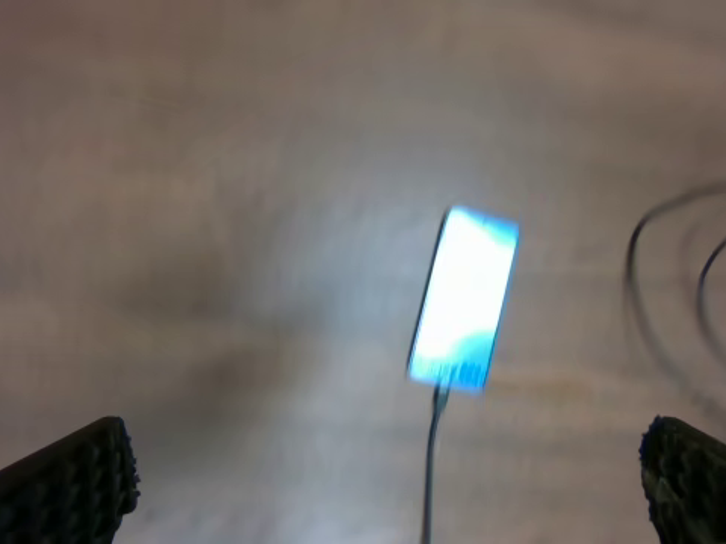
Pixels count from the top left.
- What lateral offset do the fingertips have to make up to be aligned with the blurred phone?
- Right 8.4 cm.
- How far forward until the jaws are level with the blurred phone?
- 33.4 cm.
